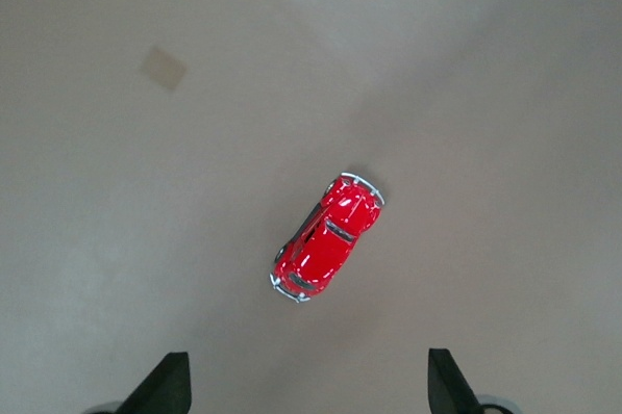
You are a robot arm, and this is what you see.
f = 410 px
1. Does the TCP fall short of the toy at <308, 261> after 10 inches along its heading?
no
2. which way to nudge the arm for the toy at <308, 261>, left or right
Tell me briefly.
Going by the photo, left.
